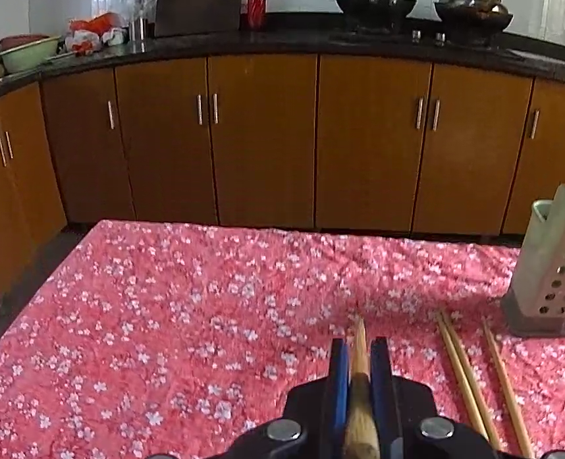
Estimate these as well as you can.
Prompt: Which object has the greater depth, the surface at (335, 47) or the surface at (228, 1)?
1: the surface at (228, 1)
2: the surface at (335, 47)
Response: 1

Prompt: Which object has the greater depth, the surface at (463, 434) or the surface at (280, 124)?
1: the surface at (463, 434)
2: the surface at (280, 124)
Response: 2

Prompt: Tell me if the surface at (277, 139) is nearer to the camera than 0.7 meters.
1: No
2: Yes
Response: 1

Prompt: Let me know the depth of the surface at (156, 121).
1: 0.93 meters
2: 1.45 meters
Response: 2

